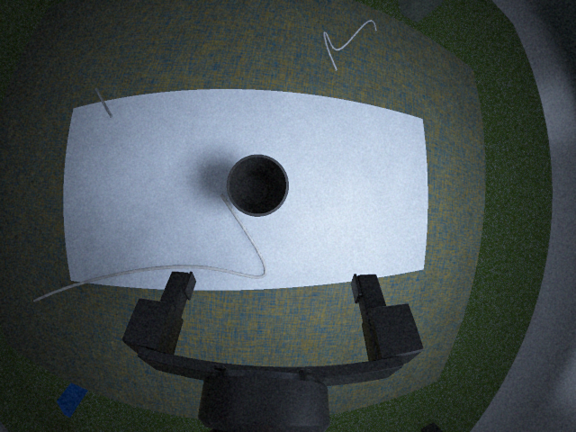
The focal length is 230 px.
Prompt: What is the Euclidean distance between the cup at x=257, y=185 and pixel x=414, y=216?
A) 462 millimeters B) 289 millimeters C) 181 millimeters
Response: B

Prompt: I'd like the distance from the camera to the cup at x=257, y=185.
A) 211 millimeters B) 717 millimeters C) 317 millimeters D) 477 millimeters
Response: C

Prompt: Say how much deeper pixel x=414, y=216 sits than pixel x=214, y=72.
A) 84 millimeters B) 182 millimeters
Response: A

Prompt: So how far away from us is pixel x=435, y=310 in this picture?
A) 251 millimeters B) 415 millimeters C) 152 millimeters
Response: B

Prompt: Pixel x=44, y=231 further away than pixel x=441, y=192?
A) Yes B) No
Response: B

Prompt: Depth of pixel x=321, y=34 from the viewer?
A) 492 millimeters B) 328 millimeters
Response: B

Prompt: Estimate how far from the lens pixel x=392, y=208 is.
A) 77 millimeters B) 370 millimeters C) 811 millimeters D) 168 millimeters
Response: B

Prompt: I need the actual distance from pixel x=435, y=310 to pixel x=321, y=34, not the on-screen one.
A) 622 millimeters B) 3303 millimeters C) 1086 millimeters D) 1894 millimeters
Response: A

